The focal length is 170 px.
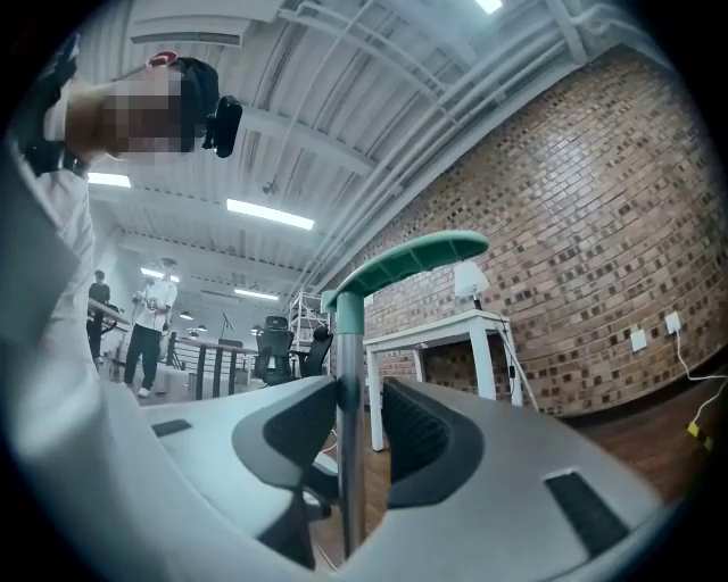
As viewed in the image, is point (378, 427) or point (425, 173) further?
point (425, 173)

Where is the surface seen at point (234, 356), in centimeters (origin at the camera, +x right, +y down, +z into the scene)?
(-172.1, 89.4, 188.8)

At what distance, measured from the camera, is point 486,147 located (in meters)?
1.083

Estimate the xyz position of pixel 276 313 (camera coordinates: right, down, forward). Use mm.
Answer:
(-2951, 804, 5429)

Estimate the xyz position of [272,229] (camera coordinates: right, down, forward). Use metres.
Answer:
(-1.554, -1.029, 2.626)

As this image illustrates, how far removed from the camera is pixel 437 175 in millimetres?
1550

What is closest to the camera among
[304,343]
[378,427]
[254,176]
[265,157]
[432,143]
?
[378,427]

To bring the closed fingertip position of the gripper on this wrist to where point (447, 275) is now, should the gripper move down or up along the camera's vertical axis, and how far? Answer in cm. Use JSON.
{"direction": "up", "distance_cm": 16.8}

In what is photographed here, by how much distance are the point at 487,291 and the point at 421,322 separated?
2.009 ft

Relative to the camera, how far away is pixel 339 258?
3294 millimetres

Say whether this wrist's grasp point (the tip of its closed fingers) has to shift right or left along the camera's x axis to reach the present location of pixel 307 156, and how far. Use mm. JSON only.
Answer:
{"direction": "left", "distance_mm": 684}

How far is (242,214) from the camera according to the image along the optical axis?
2317 millimetres

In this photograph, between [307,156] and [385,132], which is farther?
[307,156]

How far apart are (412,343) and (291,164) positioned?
2.407 m

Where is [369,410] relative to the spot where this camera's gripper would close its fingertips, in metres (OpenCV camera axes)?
(0.065, 1.317, 1.590)

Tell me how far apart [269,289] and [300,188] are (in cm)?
377.6

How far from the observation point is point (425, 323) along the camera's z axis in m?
1.415

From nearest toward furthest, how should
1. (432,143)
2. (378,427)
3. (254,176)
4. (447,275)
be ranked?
(378,427), (447,275), (432,143), (254,176)

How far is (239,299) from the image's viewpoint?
4704mm

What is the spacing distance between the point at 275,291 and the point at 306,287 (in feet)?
5.735

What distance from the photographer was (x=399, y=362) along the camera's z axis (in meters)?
1.553

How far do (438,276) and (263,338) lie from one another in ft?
7.029

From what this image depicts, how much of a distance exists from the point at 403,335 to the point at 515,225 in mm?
1072

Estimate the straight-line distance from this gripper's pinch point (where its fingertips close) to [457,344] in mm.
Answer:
1276

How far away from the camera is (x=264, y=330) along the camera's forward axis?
2.003 meters

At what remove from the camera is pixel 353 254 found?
281.2cm
